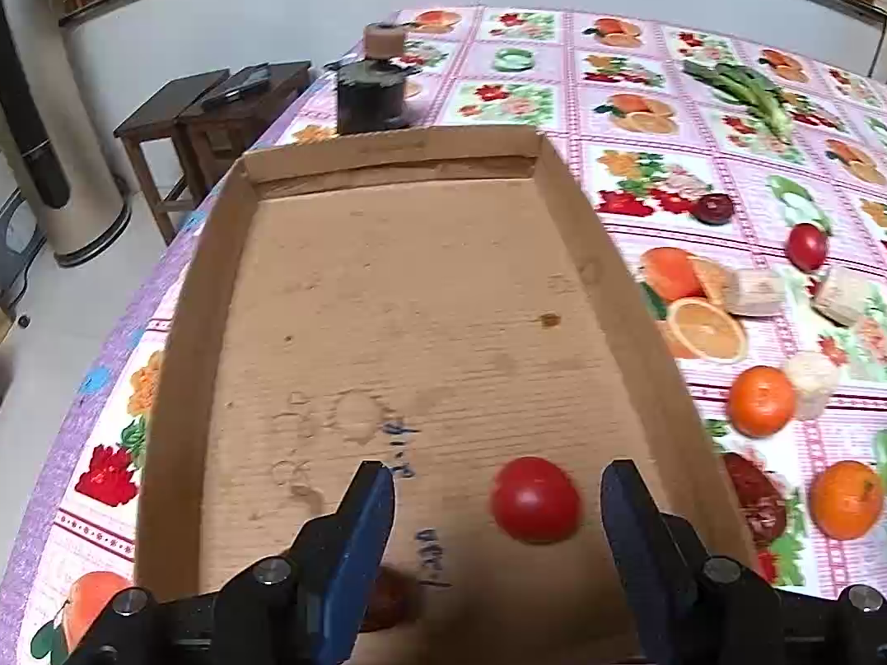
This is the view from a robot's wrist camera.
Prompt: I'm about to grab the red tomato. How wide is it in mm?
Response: 33

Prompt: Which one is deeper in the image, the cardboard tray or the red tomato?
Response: cardboard tray

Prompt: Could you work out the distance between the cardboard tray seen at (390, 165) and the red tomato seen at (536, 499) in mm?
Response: 245

